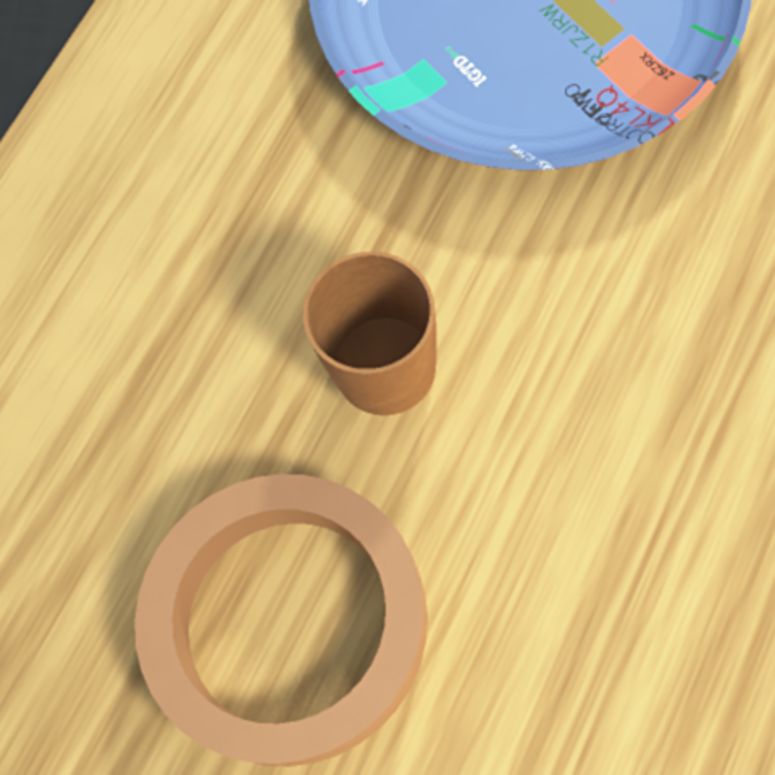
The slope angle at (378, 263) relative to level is 88 degrees.
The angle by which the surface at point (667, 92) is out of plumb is 62 degrees.
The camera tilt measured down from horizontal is 70 degrees.
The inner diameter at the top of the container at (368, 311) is 1.7 in.
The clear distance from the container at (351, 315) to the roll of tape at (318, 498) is 1.3 in.
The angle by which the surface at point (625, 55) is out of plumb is 90 degrees.
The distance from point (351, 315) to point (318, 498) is 3.0 in.
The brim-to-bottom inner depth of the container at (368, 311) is 2.1 in.
